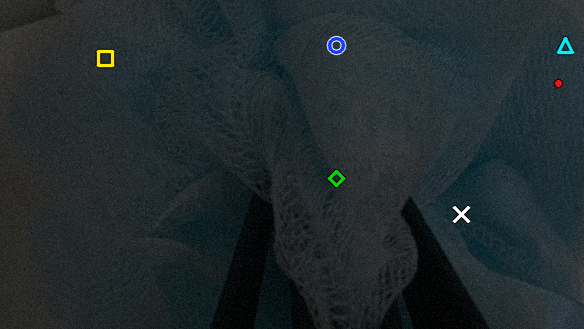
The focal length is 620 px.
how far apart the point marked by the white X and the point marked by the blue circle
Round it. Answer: 3 inches
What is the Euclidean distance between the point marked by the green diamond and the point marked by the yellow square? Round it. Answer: 3 inches
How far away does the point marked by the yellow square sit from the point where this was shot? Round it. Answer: 7 inches
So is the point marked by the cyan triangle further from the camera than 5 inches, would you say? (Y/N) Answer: Y
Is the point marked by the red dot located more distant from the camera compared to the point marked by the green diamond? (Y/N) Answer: Y
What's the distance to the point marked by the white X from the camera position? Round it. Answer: 7 inches
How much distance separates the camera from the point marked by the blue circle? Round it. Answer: 5 inches
